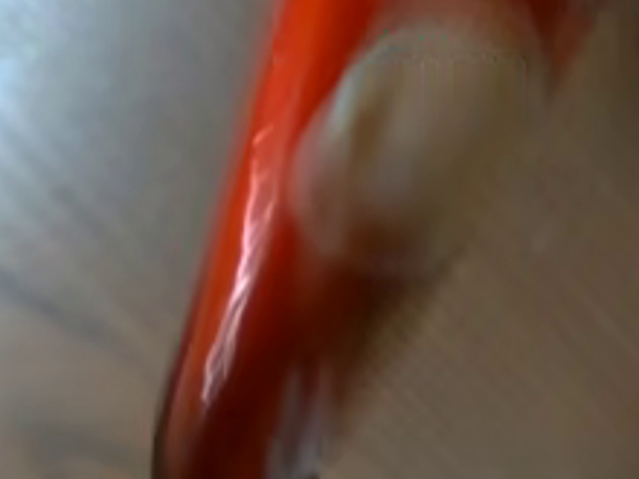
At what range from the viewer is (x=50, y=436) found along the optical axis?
0.262m

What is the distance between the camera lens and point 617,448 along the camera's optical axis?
0.244m

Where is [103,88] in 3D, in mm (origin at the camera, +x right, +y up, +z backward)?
(-46, 32, -195)

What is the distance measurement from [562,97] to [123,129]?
8.9 cm

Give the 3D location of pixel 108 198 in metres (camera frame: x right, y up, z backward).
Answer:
(-0.049, 0.009, -0.212)

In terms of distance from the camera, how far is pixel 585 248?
0.690 feet

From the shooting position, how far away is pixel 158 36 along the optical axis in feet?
0.614

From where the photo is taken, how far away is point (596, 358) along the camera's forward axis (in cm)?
22.8

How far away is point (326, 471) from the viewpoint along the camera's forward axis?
0.260 m

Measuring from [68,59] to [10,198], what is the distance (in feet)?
0.135

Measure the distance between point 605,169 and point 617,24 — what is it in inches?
1.22

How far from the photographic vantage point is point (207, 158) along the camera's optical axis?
20.3 centimetres

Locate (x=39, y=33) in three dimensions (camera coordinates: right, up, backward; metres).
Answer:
(-0.058, 0.043, -0.188)

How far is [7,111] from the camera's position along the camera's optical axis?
0.655 feet

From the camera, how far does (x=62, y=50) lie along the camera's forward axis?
0.190 m

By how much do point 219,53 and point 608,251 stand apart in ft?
0.301
